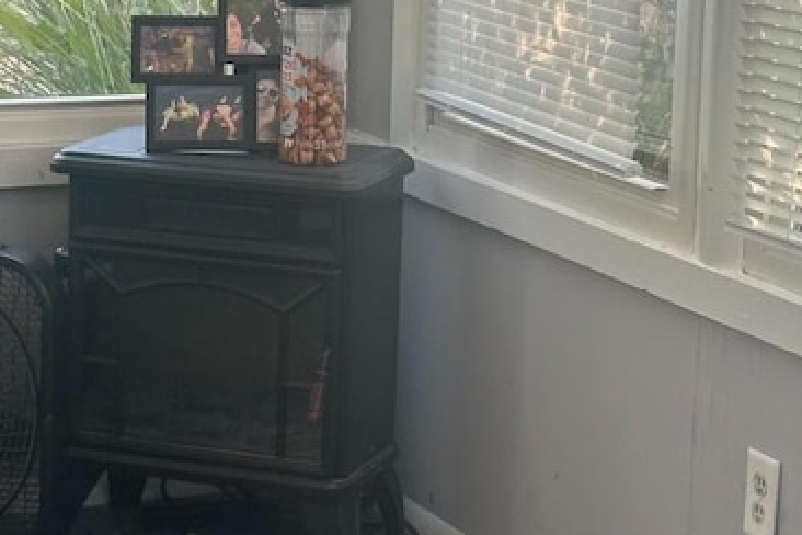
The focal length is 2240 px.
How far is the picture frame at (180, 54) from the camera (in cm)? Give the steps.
Edge pixels: (130, 49), (219, 49)
Actual span ≈ 15.1 cm
Apparent span = 219 − 130 = 89 px
Depth = focal length × actual span / apparent span = 2240 × 15.1 / 89 = 380.0 cm
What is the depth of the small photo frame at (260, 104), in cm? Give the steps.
Edge pixels: (259, 64), (259, 153)
Actual span ≈ 15.0 cm
Apparent span = 153 − 64 = 89 px
Depth = focal length × actual span / apparent span = 2240 × 15.0 / 89 = 377.5 cm
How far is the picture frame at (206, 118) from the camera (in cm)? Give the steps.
Edge pixels: (145, 112), (254, 112)
Actual span ≈ 18.3 cm
Apparent span = 254 − 145 = 109 px
Depth = focal length × actual span / apparent span = 2240 × 18.3 / 109 = 376.1 cm
